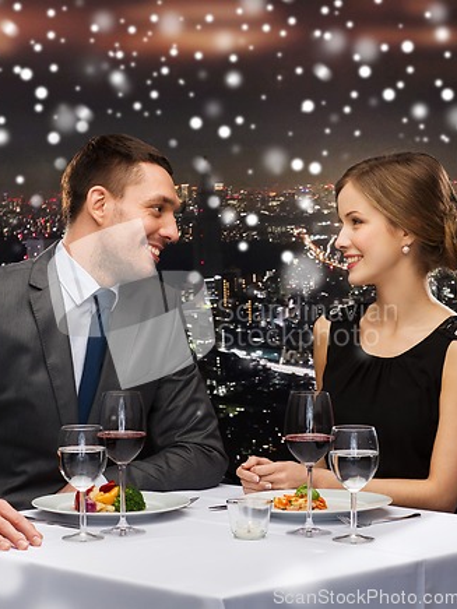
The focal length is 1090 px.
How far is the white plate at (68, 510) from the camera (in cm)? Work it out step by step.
Edges: (32, 504), (196, 500)
Real span ≈ 28.4 cm
Span in pixels = √((196 - 32)² + (504 - 500)²) = 164 px
Distance = focal length · real span / span in pixels = 1090 · 28.4 / 164 = 188.8 cm
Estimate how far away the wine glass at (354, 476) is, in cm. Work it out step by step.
Edges: (353, 425), (353, 543)
Real span ≈ 17.8 cm
Span in pixels = 543 - 425 = 118 px
Distance = focal length · real span / span in pixels = 1090 · 17.8 / 118 = 164.4 cm
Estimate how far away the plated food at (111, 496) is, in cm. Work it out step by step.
Edges: (73, 500), (144, 498)
Real span ≈ 11.9 cm
Span in pixels = √((144 - 73)² + (500 - 498)²) = 71 px
Distance = focal length · real span / span in pixels = 1090 · 11.9 / 71 = 182.7 cm
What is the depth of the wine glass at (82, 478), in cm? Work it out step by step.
Edges: (82, 424), (82, 541)
Real span ≈ 17.8 cm
Span in pixels = 541 - 424 = 117 px
Distance = focal length · real span / span in pixels = 1090 · 17.8 / 117 = 165.8 cm
